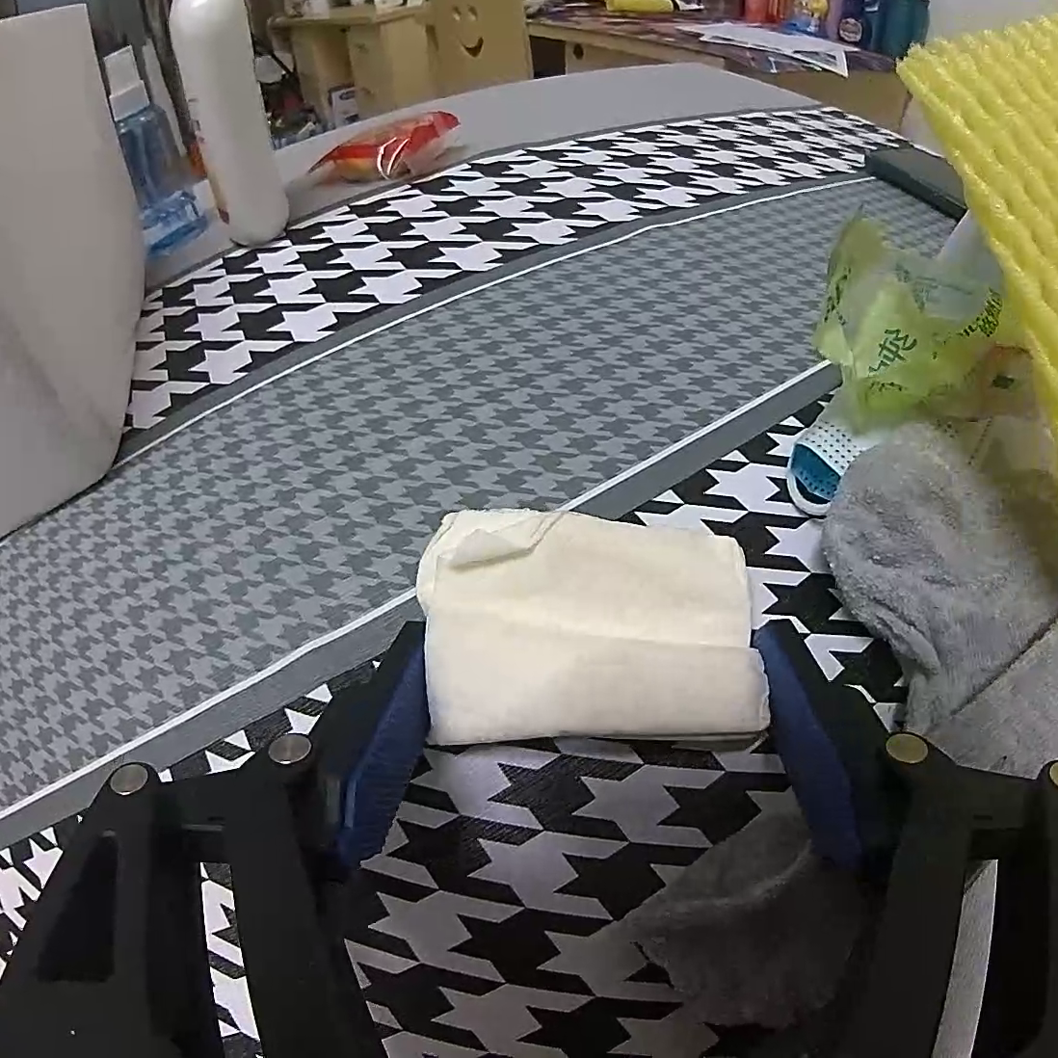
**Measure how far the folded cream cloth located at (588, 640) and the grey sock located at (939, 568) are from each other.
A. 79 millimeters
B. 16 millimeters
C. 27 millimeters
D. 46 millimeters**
A

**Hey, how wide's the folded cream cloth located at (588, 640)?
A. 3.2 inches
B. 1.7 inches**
B

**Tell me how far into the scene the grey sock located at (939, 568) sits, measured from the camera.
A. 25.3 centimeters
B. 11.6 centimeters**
B

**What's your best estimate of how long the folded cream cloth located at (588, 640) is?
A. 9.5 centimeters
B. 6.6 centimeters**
B

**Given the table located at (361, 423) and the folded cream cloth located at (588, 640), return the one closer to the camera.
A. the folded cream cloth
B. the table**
A

